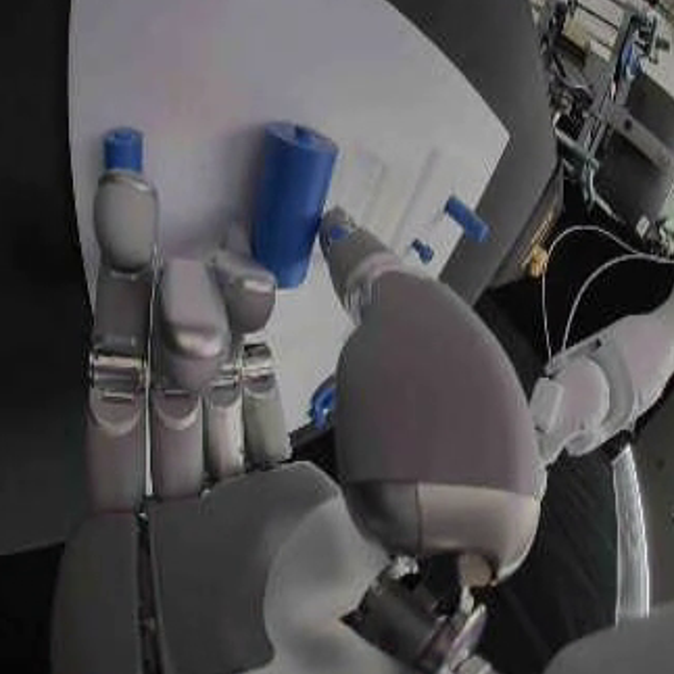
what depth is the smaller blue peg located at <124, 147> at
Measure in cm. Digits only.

6.4

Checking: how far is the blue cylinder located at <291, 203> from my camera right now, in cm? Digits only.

11.0

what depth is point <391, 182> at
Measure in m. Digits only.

0.183

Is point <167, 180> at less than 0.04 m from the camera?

no

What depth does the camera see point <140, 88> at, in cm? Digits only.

6.6

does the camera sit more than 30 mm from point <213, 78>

yes

